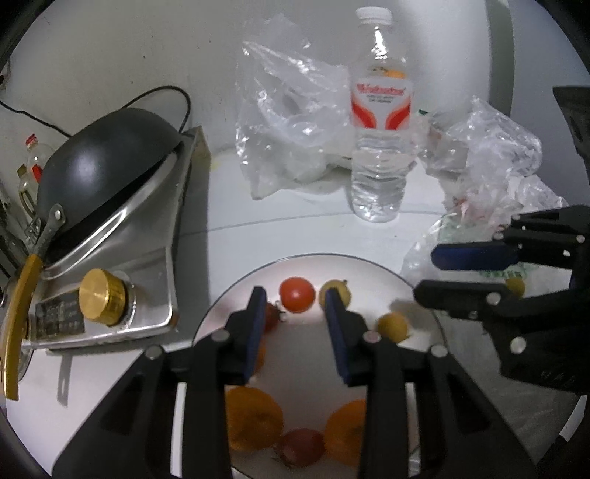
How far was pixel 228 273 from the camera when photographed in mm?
223

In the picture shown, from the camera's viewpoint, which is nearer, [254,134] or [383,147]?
[383,147]

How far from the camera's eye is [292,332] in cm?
16.4

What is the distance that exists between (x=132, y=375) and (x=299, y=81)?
246mm

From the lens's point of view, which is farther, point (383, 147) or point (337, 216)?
point (337, 216)

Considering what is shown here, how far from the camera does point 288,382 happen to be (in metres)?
0.136

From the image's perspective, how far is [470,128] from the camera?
0.170 meters

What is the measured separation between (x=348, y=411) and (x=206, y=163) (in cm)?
47.9

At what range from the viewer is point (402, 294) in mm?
149

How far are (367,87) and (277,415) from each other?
0.240 metres

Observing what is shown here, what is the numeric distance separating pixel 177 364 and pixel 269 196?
266mm

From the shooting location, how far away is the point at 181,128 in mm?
396

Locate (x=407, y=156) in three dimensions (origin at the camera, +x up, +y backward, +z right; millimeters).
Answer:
(81, -192, 112)

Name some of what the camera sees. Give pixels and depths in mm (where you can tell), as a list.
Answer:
- steel gas stove (111, 295): 108 mm
- upturned black wok (107, 165): 192 mm
- water bottle (380, 121)
- small yellow fruit (515, 286)
- white plate (306, 369): 142 mm
- red tomato (297, 299): 163 mm

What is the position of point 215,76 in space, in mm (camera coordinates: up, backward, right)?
(333, -358, -161)

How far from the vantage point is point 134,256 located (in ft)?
0.488

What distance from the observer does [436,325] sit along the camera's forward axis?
0.402ft

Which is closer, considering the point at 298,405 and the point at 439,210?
the point at 298,405
